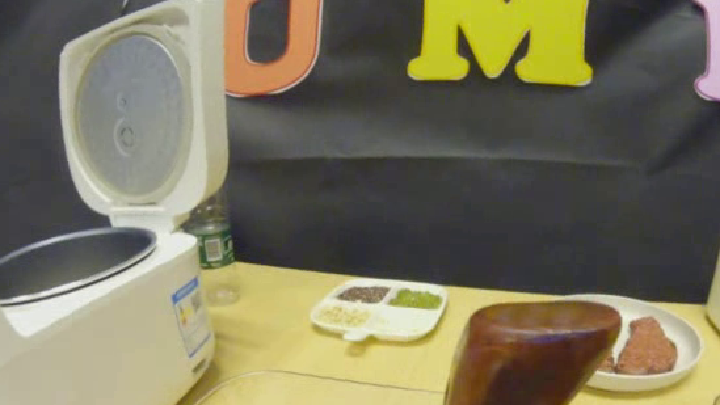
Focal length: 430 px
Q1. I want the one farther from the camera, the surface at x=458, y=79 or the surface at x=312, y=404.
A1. The surface at x=458, y=79 is the more distant one.

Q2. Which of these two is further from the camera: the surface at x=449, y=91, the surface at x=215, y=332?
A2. Farther: the surface at x=449, y=91

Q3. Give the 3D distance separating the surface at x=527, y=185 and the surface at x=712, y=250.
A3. Somewhere around 41.2 cm.

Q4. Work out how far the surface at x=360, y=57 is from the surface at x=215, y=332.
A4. ~61.0 cm

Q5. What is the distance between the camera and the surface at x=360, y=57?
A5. It's roughly 79.3 cm from the lens.

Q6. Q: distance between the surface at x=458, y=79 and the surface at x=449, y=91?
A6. approx 3.1 cm

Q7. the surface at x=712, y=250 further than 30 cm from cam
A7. Yes.

